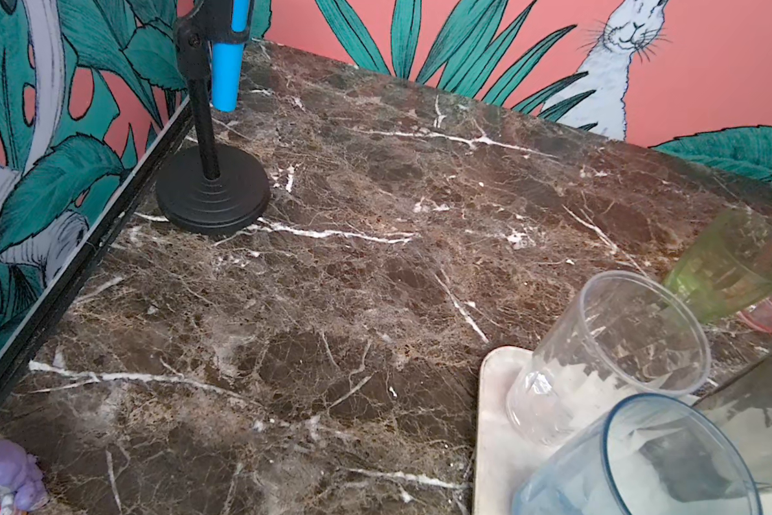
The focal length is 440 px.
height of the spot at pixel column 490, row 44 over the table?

Measured up from the table, the spot at pixel column 490, row 44 is at 2.6 inches.

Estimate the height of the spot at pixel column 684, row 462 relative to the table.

Relative to the table, the height of the spot at pixel column 684, row 462 is 4.6 inches.

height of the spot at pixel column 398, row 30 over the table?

Measured up from the table, the spot at pixel column 398, row 30 is at 2.1 inches.

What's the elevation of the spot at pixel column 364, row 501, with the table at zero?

The spot at pixel column 364, row 501 is 0.0 inches above the table.

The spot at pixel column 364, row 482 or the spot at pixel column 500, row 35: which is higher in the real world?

Of the spot at pixel column 364, row 482 and the spot at pixel column 500, row 35, the spot at pixel column 500, row 35 is higher.

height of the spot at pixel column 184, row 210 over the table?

Relative to the table, the height of the spot at pixel column 184, row 210 is 0.6 inches.

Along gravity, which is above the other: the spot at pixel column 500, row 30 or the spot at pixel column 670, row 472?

The one that's higher is the spot at pixel column 670, row 472.

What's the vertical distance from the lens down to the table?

The camera is 13.7 inches above the table.

